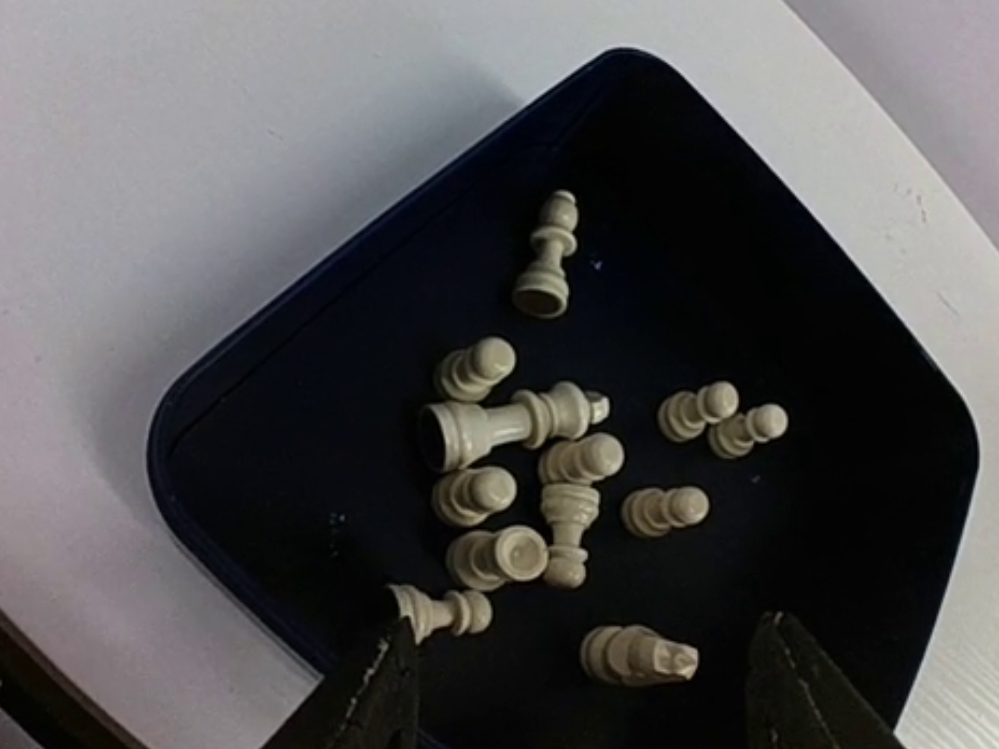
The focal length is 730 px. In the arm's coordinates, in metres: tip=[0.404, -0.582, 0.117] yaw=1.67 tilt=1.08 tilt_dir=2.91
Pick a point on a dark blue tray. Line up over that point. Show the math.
Dark blue tray: at (291, 481)
Spot straight below the gripper: (391, 659)
Gap right in the image ≈ -0.031 m
Gap up in the image ≈ 0.041 m
Image right, in the arm's axes = (cos(yaw), sin(yaw)) = (cos(1.67), sin(1.67)) = (-0.099, 0.995)
Image up, in the arm's axes = (-sin(yaw), cos(yaw)) = (-0.995, -0.099)
Move = gap right * image right + gap up * image up = -0.031 * (-0.099, 0.995) + 0.041 * (-0.995, -0.099) = (-0.038, -0.035) m
New position = tip + move = (0.404, -0.582) + (-0.038, -0.035) = (0.366, -0.617) m
Length of the move = sqrt((-0.038)^2 + (-0.035)^2) = 0.052 m
Lined up to begin with (within 0.02 m)? 0.052 >= 0.02, so no
